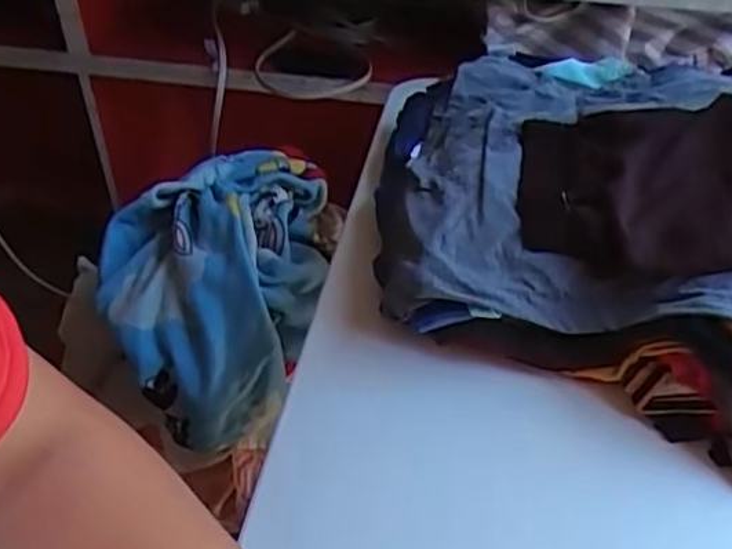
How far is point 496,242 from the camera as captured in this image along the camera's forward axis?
2.414 feet

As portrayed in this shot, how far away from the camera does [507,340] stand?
73.5 centimetres

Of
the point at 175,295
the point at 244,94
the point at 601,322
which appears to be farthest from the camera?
the point at 244,94

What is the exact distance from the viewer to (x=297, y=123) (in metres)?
1.337

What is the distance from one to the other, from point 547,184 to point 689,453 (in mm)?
292

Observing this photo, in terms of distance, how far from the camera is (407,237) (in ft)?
2.583

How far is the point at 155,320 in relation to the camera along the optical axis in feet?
3.209

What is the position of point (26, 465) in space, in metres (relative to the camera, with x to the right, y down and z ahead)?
(-0.159, 0.090, 0.368)

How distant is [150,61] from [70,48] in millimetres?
145

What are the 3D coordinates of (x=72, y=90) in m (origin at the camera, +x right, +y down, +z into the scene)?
(-0.531, -0.333, 1.416)

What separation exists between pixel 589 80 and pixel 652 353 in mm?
468

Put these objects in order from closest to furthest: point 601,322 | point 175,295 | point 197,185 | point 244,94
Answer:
point 601,322, point 175,295, point 197,185, point 244,94

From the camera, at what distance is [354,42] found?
1.441 meters

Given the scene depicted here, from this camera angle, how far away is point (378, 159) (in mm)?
1005

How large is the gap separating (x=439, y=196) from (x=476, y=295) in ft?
0.423

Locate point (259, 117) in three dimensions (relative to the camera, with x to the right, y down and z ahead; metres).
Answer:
(-0.188, -0.277, 1.370)

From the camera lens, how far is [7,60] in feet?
4.553

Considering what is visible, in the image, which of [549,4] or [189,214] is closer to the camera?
[189,214]

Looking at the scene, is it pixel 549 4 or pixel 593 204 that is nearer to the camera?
pixel 593 204

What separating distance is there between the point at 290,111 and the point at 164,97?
24.6 cm

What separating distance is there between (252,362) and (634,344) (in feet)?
1.585

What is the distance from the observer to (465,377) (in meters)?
0.749

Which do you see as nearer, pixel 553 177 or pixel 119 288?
pixel 553 177
